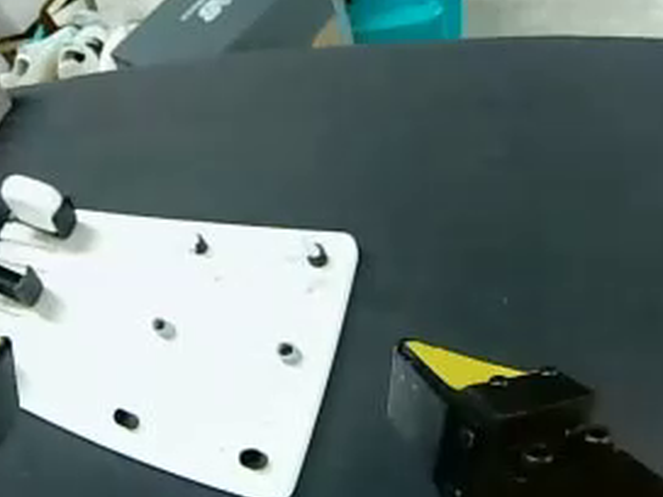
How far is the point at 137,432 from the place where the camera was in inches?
10.48

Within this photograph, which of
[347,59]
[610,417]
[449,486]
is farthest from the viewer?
[347,59]

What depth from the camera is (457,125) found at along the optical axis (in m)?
0.341

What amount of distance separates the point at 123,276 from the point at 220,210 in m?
0.081

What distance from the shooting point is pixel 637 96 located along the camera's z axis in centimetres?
31.8

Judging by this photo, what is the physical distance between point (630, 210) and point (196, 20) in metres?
0.672

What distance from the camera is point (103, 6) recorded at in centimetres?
87.1

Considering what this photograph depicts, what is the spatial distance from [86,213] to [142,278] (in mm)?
90

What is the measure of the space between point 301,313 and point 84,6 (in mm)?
1094

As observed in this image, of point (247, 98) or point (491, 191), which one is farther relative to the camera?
point (247, 98)

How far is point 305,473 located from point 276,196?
18.2cm

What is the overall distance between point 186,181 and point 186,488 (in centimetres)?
22.1

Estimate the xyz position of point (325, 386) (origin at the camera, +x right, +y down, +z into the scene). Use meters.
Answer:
(-0.001, 0.073, 0.266)

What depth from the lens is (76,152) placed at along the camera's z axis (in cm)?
42.1

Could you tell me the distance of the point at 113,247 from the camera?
34.0 centimetres

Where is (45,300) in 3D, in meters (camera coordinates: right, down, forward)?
(-0.200, 0.044, 0.326)

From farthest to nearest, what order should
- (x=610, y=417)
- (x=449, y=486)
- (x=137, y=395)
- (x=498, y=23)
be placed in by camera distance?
(x=498, y=23)
(x=137, y=395)
(x=610, y=417)
(x=449, y=486)

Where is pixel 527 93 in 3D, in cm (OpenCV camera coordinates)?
(14.6, -10.3, 34.1)

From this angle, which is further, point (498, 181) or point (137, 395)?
point (498, 181)

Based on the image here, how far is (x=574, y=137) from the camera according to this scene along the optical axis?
314 mm

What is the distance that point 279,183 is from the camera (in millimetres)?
350

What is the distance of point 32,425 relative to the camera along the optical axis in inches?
11.19
